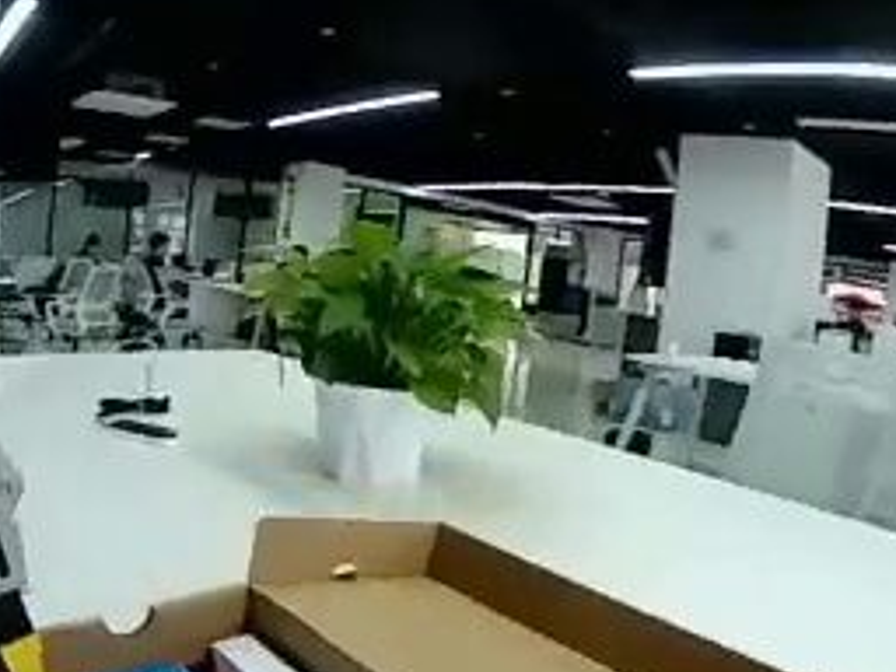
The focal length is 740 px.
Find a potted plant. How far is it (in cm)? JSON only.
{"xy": [400, 330], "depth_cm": 86.4}
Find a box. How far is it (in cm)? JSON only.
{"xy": [491, 670], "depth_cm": 36.8}
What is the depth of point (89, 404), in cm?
120.8
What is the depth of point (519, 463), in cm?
112.5
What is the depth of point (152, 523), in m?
0.712
